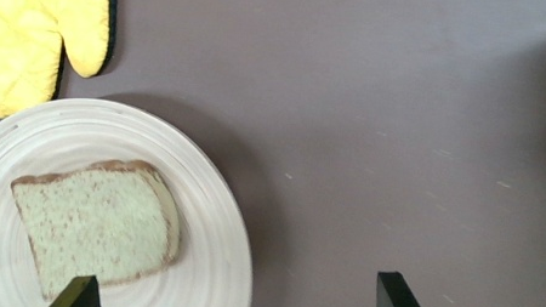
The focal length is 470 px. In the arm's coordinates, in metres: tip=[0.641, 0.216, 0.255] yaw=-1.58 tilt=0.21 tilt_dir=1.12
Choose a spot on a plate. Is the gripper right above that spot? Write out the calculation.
Plate: pixel (202, 302)
Going straight down, the gripper lands at: (310, 170)
Gap right in the picture ~ -0.096 m
Gap up in the picture ~ -0.117 m
Picture right, in the arm's axes = (cos(yaw), sin(yaw)) = (cos(-1.58), sin(-1.58)) = (-0.009, -1.000)
Picture up, in the arm's axes = (-sin(yaw), cos(yaw)) = (1.000, -0.009)
Move = gap right * picture right + gap up * picture up = -0.096 * (-0.009, -1.000) + (-0.117) * (1.000, -0.009) = (-0.116, 0.097) m
New position = tip + move = (0.641, 0.216) + (-0.116, 0.097) = (0.525, 0.313) m
Length of the move = sqrt((-0.116)**2 + 0.097**2) = 0.151 m
Lined up (within 0.02 m)? 0.151 >= 0.02, so no
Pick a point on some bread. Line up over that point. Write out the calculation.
Bread: pixel (92, 225)
Going straight down, the gripper lands at: (310, 170)
Gap right in the picture ~ -0.190 m
Gap up in the picture ~ -0.046 m
Picture right, in the arm's axes = (cos(yaw), sin(yaw)) = (cos(-1.58), sin(-1.58)) = (-0.009, -1.000)
Picture up, in the arm's axes = (-sin(yaw), cos(yaw)) = (1.000, -0.009)
Move = gap right * picture right + gap up * picture up = -0.190 * (-0.009, -1.000) + (-0.046) * (1.000, -0.009) = (-0.044, 0.190) m
New position = tip + move = (0.641, 0.216) + (-0.044, 0.190) = (0.597, 0.406) m
Length of the move = sqrt((-0.044)**2 + 0.190**2) = 0.195 m
Already lined up (within 0.02 m)? 0.195 >= 0.02, so no
